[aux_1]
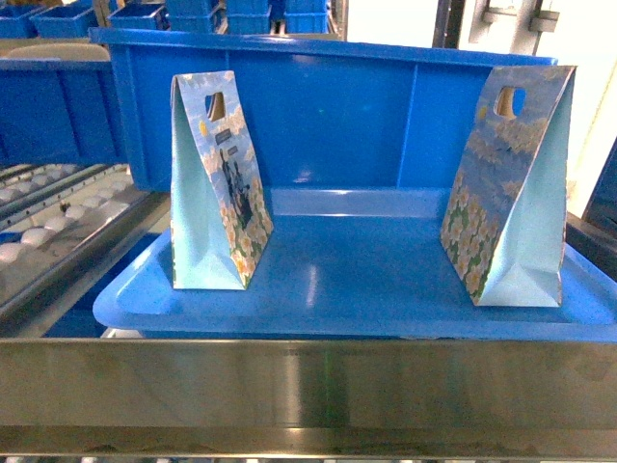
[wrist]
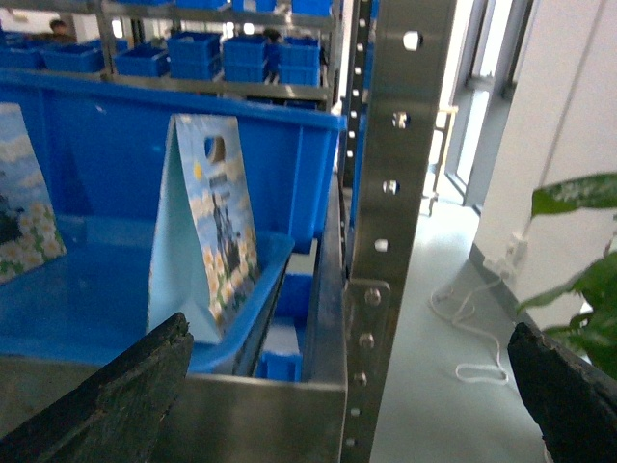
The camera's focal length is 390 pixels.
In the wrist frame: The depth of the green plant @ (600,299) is 0.833 m.
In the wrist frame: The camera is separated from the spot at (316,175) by 0.450 m.
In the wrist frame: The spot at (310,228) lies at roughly 0.475 m from the camera.
